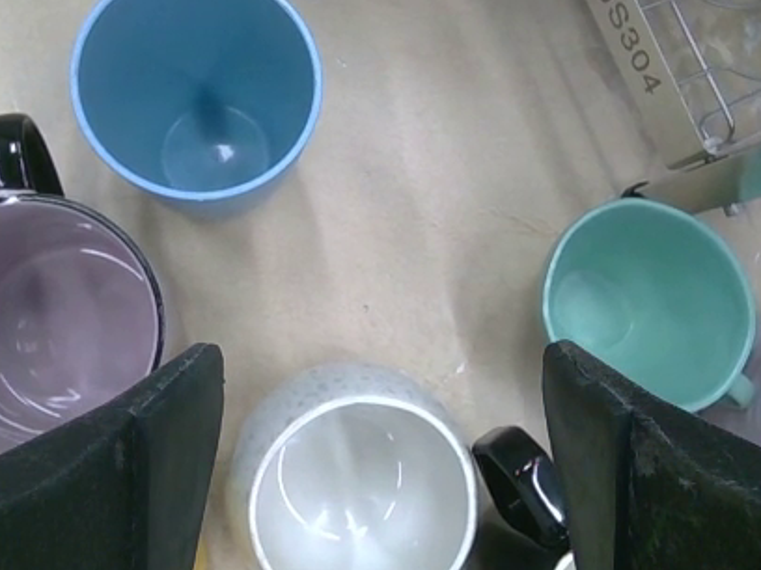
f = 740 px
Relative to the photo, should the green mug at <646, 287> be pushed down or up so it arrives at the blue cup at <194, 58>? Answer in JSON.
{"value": "up"}
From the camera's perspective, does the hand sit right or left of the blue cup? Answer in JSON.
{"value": "right"}
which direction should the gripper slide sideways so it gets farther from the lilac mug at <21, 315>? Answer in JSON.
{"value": "right"}
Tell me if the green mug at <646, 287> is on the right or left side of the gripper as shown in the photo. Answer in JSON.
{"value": "right"}
